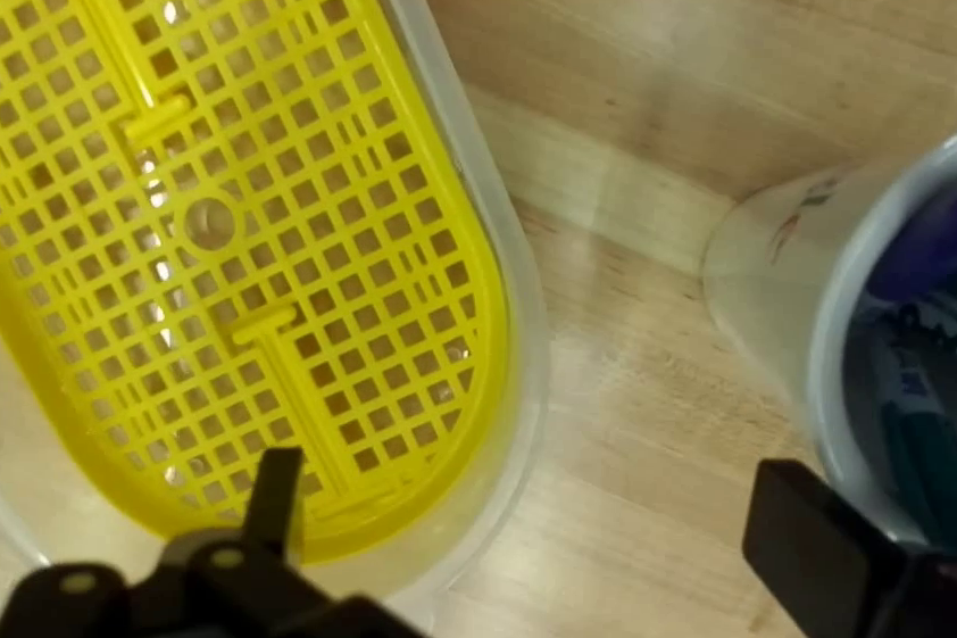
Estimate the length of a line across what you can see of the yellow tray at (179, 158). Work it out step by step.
Physical size ≈ 16.3 cm
Opposite edges: (0, 330), (437, 134)
Size in the image = √((437 − 0)² + (330 − 134)²) = 479 px
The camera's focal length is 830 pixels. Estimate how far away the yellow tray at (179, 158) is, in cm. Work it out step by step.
Depth = focal length × physical size / size in the image = 830 × 16.3 / 479 = 28.2 cm
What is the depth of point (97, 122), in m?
0.27
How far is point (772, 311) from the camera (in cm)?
17.8
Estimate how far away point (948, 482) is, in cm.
15.1
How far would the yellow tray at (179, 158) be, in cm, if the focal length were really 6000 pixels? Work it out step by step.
Depth = focal length × physical size / size in the image = 6000 × 16.3 / 479 = 204.2 cm
